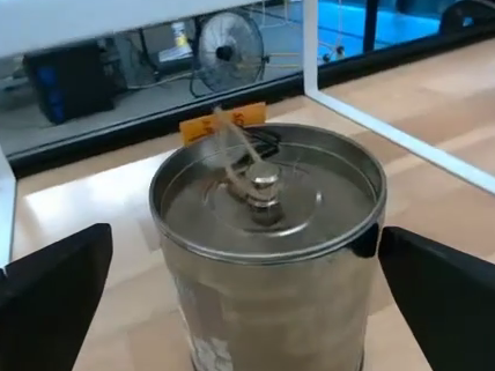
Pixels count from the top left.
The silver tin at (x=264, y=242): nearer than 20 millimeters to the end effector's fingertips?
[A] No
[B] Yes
B
